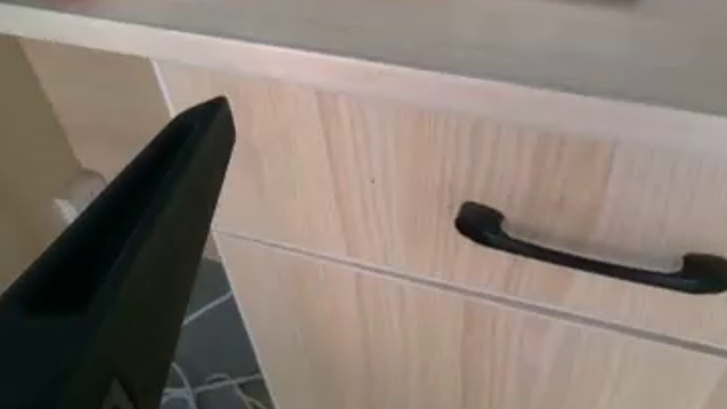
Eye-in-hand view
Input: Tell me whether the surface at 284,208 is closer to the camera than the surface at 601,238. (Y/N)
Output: N
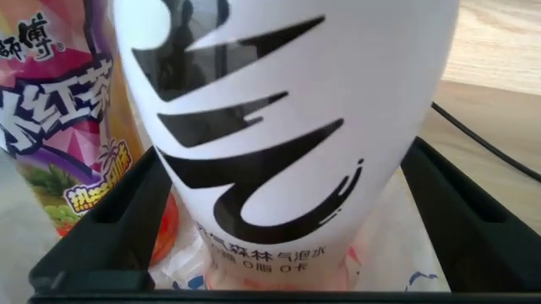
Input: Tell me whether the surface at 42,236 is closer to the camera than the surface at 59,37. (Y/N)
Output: N
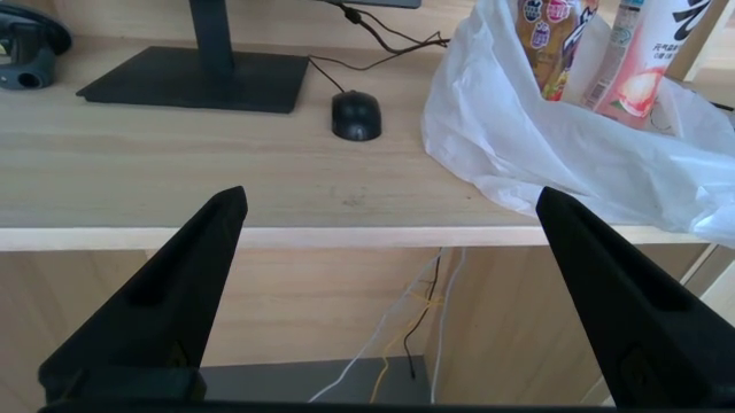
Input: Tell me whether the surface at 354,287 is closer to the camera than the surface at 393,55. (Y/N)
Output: N
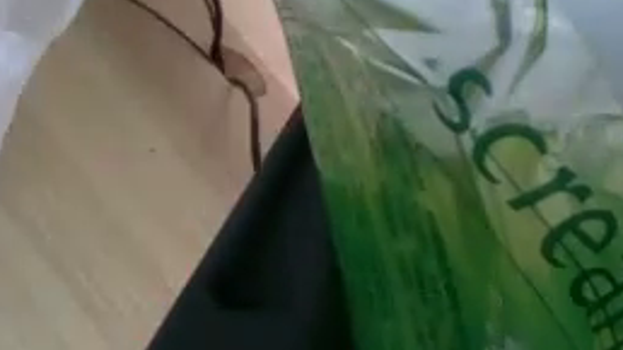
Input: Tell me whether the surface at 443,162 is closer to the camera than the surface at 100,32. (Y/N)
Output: Y
